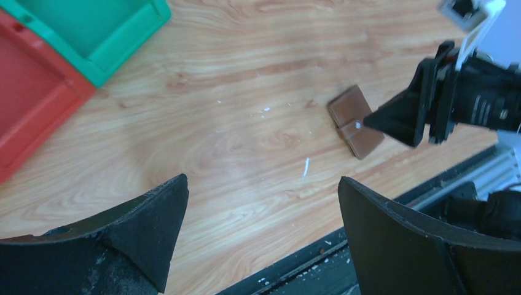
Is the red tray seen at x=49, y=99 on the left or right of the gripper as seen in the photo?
left

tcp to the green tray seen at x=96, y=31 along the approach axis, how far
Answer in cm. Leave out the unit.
21.2

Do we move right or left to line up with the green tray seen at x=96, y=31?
left

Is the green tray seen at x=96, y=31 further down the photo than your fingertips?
no

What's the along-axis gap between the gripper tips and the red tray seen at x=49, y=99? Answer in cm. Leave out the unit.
10.6

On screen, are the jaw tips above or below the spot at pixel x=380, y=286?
above

